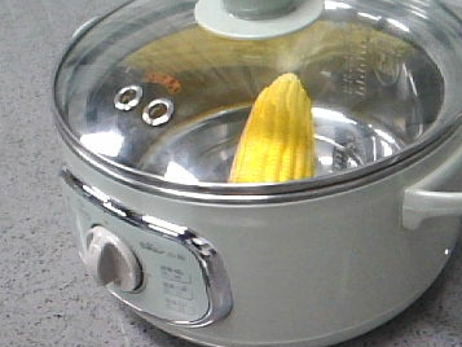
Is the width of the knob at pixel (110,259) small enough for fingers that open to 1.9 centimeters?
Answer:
no
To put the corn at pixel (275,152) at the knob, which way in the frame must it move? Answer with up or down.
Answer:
down
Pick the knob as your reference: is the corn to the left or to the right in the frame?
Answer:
right
